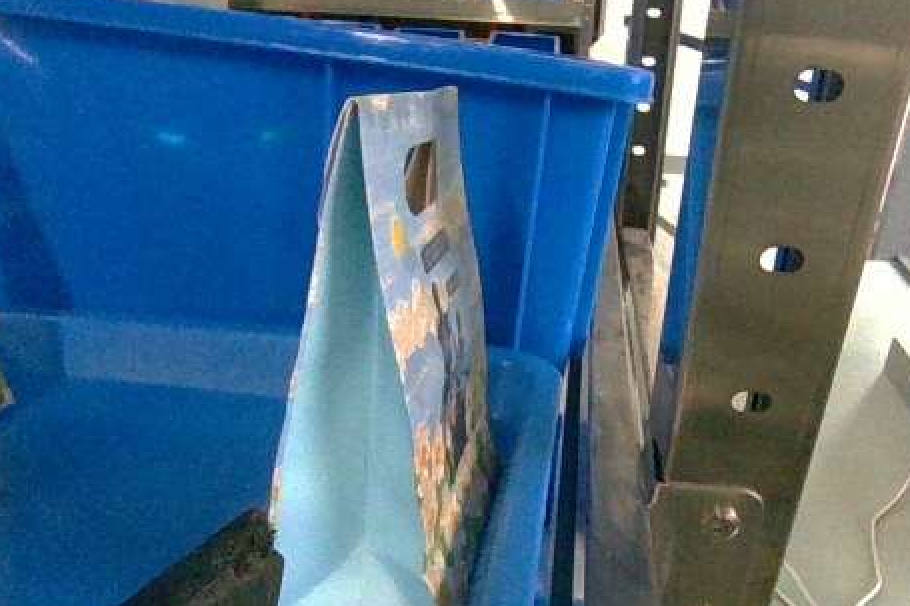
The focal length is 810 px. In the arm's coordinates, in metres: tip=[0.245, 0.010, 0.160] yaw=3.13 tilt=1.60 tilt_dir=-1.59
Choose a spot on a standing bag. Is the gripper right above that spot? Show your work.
Standing bag: pixel (381, 383)
Where the gripper would land: below the picture
Error right in the picture ≈ -0.050 m
Error up in the picture ≈ 0.108 m
Picture right, in the arm's axes = (cos(yaw), sin(yaw)) = (cos(3.13), sin(3.13)) = (-1.000, 0.012)
Picture up, in the arm's axes = (-sin(yaw), cos(yaw)) = (-0.012, -1.000)
Move = error right × picture right + error up × picture up = -0.050 × (-1.000, 0.012) + 0.108 × (-0.012, -1.000) = (0.049, -0.109) m
New position = tip + move = (0.245, 0.010) + (0.049, -0.109) = (0.294, -0.099) m
Distance to move = √(0.049² + (-0.109)²) = 0.120 m
Lined up (within 0.02 m)? 0.120 ≥ 0.02, so no
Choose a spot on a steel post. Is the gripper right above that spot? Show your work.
Steel post: pixel (803, 261)
Where the gripper would land: below the picture
Error right in the picture ≈ 0.068 m
Error up in the picture ≈ 0.143 m
Picture right, in the arm's axes = (cos(yaw), sin(yaw)) = (cos(3.13), sin(3.13)) = (-1.000, 0.012)
Picture up, in the arm's axes = (-sin(yaw), cos(yaw)) = (-0.012, -1.000)
Move = error right × picture right + error up × picture up = 0.068 × (-1.000, 0.012) + 0.143 × (-0.012, -1.000) = (-0.070, -0.142) m
New position = tip + move = (0.245, 0.010) + (-0.070, -0.142) = (0.175, -0.132) m
Distance to move = √((-0.070)² + (-0.142)²) = 0.158 m
Lined up (within 0.02 m)? 0.158 ≥ 0.02, so no
